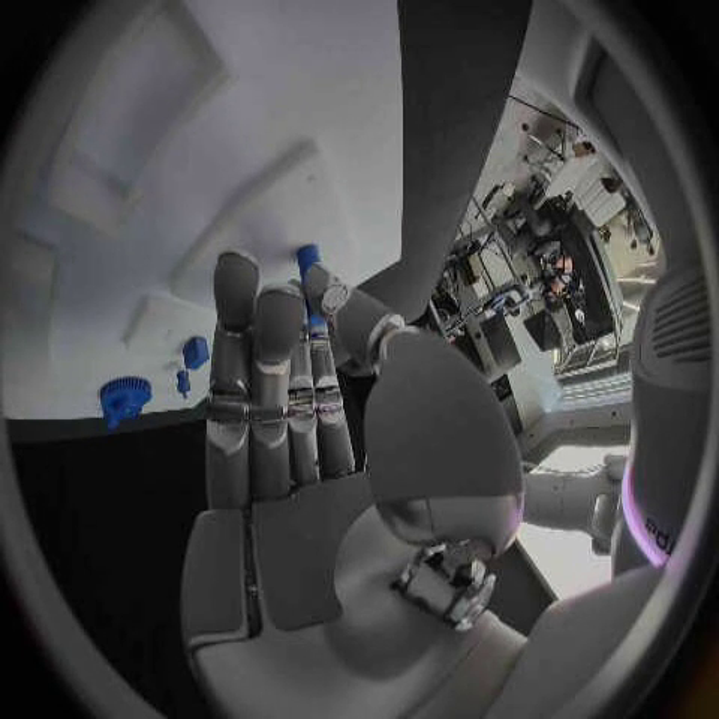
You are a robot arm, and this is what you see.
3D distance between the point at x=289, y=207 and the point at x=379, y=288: 20.1 cm
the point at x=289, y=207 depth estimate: 10.0 cm
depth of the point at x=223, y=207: 7.8 cm
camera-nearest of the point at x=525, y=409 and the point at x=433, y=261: The point at x=433, y=261
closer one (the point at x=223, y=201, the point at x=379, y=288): The point at x=223, y=201
